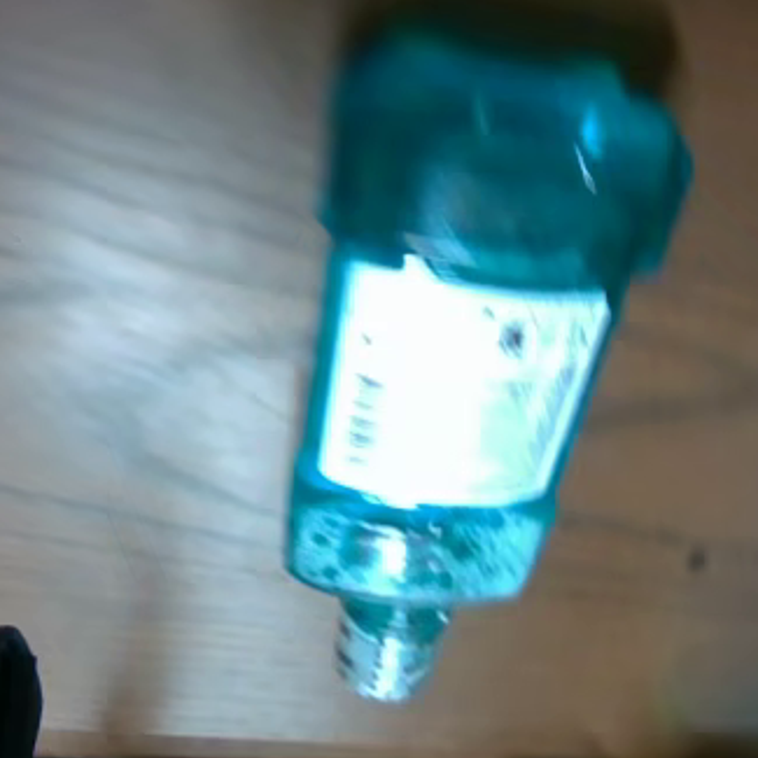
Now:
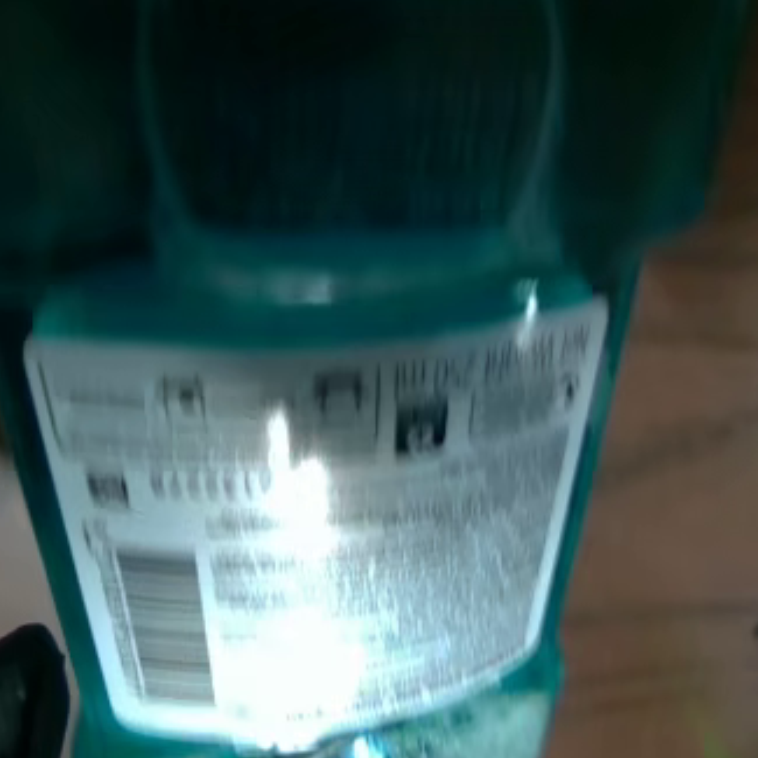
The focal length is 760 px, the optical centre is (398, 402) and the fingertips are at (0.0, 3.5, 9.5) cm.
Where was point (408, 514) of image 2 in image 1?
[498, 385]
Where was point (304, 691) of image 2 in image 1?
[421, 471]
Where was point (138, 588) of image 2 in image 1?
[358, 395]
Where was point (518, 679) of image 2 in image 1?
[529, 507]
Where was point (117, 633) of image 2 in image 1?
[339, 418]
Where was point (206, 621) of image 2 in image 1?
[382, 418]
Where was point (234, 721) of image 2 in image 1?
[379, 482]
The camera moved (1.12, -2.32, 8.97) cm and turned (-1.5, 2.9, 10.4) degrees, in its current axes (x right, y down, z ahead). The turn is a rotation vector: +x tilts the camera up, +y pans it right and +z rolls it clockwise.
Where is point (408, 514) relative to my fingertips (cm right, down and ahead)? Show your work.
Match in image 1: (498, 385)
Lens distortion: small
With the camera's turn undone = (498, 385) rotated by (1.5, -2.9, -10.4) degrees = (453, 351)
Disparity in y = 351 - 514 = -163 px
Pixels from centre = 351 - 402 = -51 px
Depth = (focal length · move down - pixels from centre · move ahead) / disparity = (760 · (-2.32) - (-51) · 8.97) / (-163) = (-1763.2 - (-457.47)) / (-163) = -1305.73 / (-163) = 8.0 cm
Right of the camera = (x - centre x) · depth / focal length = (408 - 398) · 8.0 / 760 = 0.1 cm
Down from the camera = (y - centre y) · depth / focal length = (514 - 402) · 8.0 / 760 = 1.2 cm
Offset = (right, down, depth) - fingertips = (0.1, 1.2, 8.0) - (0.0, 3.5, 9.5) = (0.1, -2.3, -1.5) cm
Between the fingers? no
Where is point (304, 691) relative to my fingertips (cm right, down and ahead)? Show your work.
Match in image 1: (421, 471)
Lens distortion: small
With the camera's turn undone = (421, 471) rotated by (1.5, -2.9, -10.4) degrees = (393, 449)
Disparity in y = 449 - 691 = -242 px
Pixels from centre = 449 - 402 = 47 px
Depth = (focal length · move down - pixels from centre · move ahead) / disparity = (760 · (-2.32) - 47 · 8.97) / (-242) = (-1763.2 - 421.59) / (-242) = -2184.79 / (-242) = 9.0 cm
Right of the camera = (x - centre x) · depth / focal length = (304 - 398) · 9.0 / 760 = -1.1 cm
Down from the camera = (y - centre y) · depth / focal length = (691 - 402) · 9.0 / 760 = 3.4 cm
Offset = (right, down, depth) - fingertips = (-1.1, 3.4, 9.0) - (0.0, 3.5, 9.5) = (-1.1, -0.1, -0.5) cm
Between the fingers? yes
